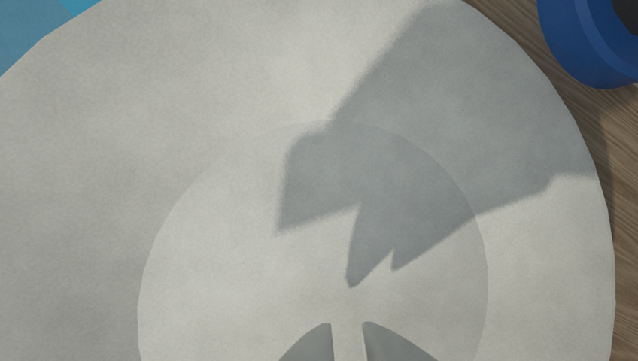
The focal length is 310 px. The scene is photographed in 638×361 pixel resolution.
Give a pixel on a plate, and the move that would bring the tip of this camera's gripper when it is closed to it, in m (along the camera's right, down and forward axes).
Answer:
[295, 187], offset (-0.019, -0.053, 0.010)

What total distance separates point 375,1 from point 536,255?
13.3cm

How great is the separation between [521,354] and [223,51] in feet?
0.596

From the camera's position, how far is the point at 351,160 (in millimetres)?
128

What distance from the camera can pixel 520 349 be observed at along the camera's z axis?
143 millimetres

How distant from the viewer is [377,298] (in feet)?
0.428

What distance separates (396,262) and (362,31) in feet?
0.312

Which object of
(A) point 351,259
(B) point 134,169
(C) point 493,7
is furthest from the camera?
(C) point 493,7

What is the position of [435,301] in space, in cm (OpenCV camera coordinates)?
(5.2, 5.4, 13.8)

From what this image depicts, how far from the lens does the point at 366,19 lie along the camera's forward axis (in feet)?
0.382

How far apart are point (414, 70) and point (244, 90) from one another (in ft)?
0.225

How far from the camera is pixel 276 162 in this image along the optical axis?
12.0cm

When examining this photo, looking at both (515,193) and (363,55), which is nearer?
(363,55)

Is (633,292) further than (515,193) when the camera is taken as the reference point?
Yes

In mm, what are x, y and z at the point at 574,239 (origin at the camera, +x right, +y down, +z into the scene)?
(118, 27, 142)

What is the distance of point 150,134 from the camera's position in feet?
0.337

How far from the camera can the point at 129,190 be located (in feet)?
0.338

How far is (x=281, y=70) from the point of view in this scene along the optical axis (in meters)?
0.114
